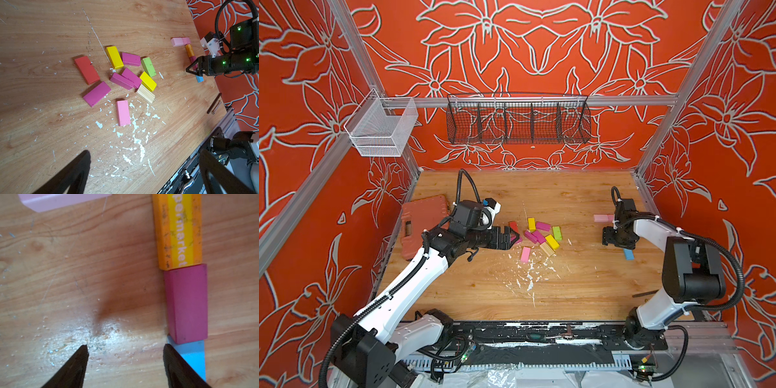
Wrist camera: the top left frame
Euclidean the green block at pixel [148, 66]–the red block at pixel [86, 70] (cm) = 18
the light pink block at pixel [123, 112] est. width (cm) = 3
